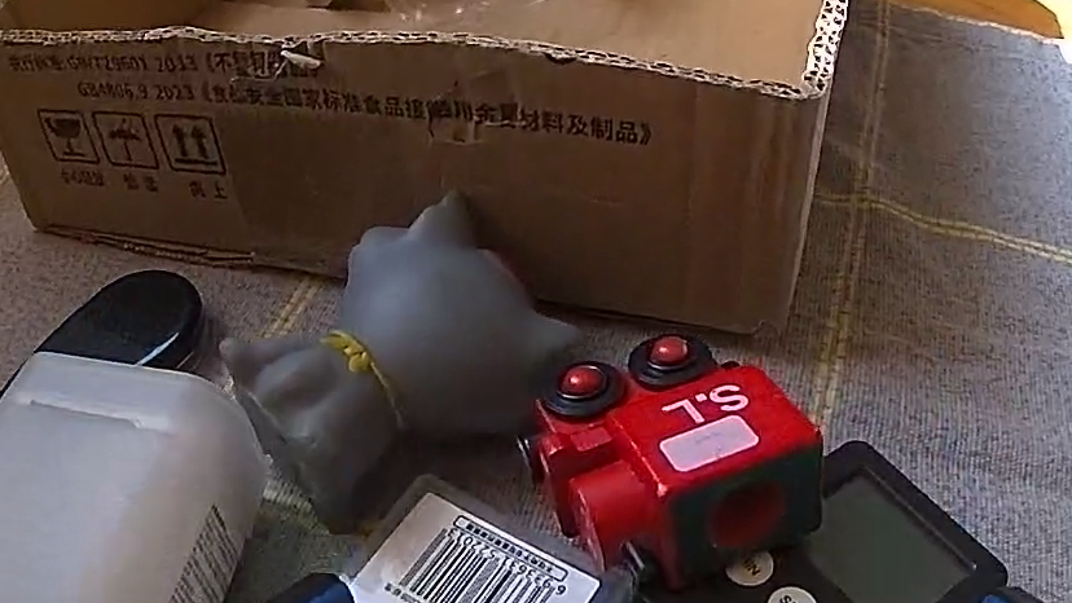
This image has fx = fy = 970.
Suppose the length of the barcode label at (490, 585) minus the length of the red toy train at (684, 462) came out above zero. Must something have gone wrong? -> Yes
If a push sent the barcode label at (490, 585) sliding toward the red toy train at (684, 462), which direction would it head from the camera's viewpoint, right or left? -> Right
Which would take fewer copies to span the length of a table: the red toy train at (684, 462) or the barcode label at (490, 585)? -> The red toy train
